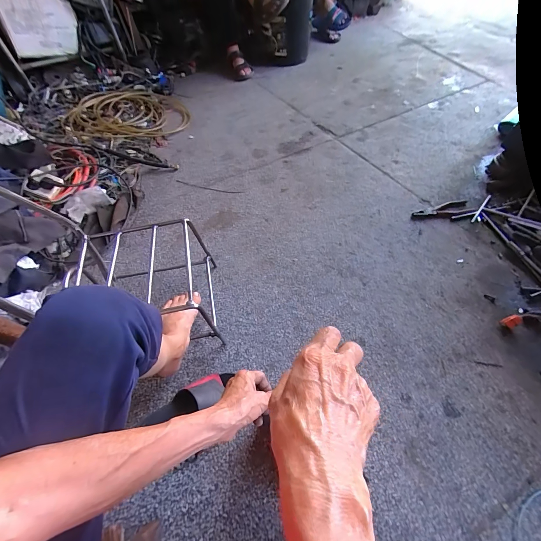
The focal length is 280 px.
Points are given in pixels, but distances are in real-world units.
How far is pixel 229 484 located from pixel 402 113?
4.942 ft

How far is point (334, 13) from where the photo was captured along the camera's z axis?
5.859 feet

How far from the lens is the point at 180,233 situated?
91.0 centimetres

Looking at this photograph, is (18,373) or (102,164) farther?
(102,164)

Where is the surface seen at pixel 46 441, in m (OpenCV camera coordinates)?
(-0.194, 0.148, 0.245)

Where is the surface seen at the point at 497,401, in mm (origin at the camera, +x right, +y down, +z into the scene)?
(477, 274, 593)

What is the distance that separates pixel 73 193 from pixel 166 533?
3.032 ft

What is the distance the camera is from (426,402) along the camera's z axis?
1.959 ft

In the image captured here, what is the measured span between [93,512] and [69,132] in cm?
129.2

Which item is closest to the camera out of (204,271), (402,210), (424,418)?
(424,418)

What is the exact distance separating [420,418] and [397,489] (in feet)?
0.45

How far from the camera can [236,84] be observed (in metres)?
1.47

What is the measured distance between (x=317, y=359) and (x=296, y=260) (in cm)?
61.7

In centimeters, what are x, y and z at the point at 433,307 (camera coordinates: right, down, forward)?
(41.8, 9.5, 72.3)

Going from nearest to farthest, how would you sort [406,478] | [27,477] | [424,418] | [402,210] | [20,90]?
[27,477] < [406,478] < [424,418] < [402,210] < [20,90]

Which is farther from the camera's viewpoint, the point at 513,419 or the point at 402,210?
the point at 402,210

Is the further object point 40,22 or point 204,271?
point 40,22

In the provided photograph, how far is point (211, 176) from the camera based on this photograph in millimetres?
1067

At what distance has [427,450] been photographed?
0.55m

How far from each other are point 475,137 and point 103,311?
1429 mm

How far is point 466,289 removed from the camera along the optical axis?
0.75 m

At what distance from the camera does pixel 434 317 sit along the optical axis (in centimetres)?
70.7

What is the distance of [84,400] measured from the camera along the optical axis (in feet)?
0.84
